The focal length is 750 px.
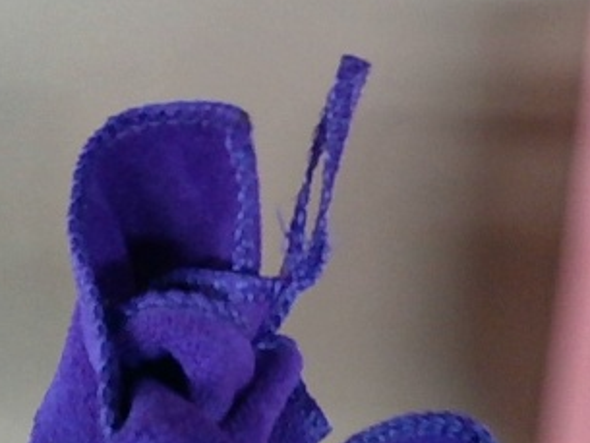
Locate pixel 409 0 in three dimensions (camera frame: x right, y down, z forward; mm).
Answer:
(49, -95, 321)

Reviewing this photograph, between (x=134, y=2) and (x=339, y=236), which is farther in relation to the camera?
(x=339, y=236)

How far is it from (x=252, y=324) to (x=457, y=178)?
0.711 ft

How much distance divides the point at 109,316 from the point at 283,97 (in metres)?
0.210

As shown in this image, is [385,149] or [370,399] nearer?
[385,149]

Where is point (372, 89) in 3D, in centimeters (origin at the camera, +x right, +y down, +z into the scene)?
(3.4, -5.9, 33.5)

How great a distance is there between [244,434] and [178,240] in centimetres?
4.1

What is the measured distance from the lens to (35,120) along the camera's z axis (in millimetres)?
335

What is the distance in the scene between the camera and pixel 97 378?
0.458 feet

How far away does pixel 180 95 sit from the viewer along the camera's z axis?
0.333m

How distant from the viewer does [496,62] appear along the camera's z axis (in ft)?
1.087

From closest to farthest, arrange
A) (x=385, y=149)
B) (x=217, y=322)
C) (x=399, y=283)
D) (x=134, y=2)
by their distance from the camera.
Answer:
(x=217, y=322) → (x=134, y=2) → (x=385, y=149) → (x=399, y=283)

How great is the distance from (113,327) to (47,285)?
24.2 cm

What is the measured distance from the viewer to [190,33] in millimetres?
324

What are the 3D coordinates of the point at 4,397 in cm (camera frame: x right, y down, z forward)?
(-15.3, 9.2, 38.8)

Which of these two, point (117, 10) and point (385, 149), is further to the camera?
point (385, 149)

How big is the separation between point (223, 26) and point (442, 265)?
0.153 m

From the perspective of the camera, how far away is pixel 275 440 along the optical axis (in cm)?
18.0

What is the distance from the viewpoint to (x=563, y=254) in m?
0.364

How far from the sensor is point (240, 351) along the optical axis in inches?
5.78

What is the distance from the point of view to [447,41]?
32.8 cm

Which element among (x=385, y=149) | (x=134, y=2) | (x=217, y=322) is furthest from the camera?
(x=385, y=149)
